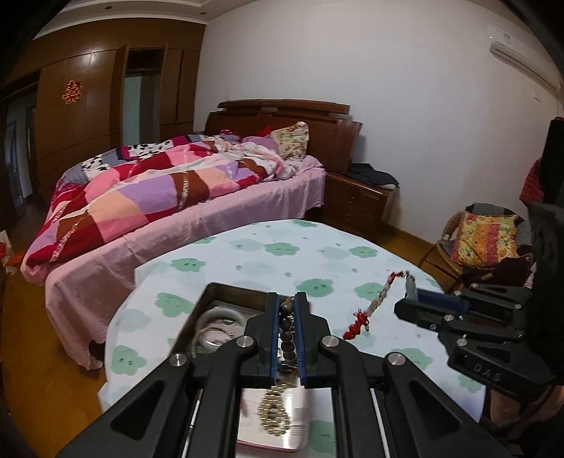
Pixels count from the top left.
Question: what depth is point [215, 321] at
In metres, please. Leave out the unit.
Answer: 0.283

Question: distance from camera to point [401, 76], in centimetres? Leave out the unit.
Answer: 123.2

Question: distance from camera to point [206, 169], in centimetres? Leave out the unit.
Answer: 106.2

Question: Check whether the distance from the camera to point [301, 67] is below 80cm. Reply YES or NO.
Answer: NO.

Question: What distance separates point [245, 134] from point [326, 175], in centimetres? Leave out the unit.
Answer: 107.6

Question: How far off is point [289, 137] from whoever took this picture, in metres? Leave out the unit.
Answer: 1.704

